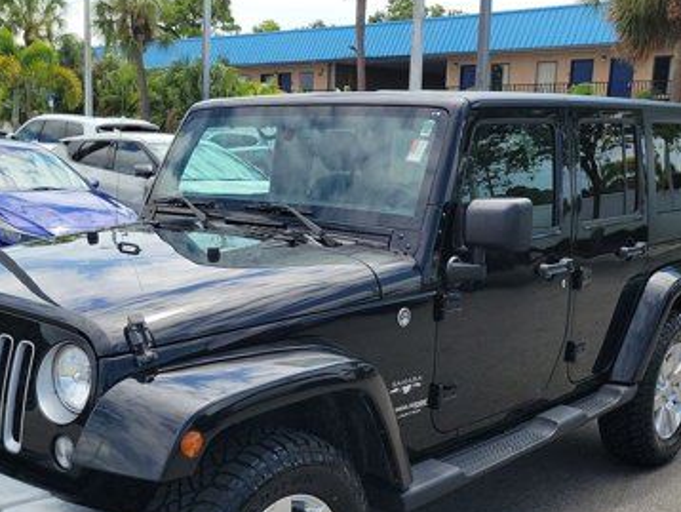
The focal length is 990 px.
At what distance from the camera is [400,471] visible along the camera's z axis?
3.16 m

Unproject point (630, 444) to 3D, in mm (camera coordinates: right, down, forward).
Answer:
(1439, 940, 4995)

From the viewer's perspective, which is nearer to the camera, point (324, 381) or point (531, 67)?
point (324, 381)

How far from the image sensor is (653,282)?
16.1 feet

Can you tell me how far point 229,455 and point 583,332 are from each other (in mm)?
2319

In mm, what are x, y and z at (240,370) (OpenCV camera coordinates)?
(-276, 316, 2710)

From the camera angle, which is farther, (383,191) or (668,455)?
(668,455)

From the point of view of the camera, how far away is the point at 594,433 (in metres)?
5.78

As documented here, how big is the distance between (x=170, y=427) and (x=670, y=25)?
22.8m

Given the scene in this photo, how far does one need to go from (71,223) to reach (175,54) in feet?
138

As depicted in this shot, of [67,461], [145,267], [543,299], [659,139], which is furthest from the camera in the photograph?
[659,139]

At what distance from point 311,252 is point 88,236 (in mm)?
899

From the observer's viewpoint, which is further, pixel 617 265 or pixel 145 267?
pixel 617 265

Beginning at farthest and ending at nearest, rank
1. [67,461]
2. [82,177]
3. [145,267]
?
[82,177] > [145,267] > [67,461]

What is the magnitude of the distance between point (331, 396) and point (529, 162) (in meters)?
1.58

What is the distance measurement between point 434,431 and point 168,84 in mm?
35617

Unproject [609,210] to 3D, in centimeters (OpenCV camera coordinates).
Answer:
(121, -20, 462)

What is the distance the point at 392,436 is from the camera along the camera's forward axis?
3.10 metres

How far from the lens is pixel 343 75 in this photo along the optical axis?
150 ft

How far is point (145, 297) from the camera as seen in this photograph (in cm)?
285

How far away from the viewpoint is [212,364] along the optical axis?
2725 millimetres

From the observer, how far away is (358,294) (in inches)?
127

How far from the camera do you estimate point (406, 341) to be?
3.41 m
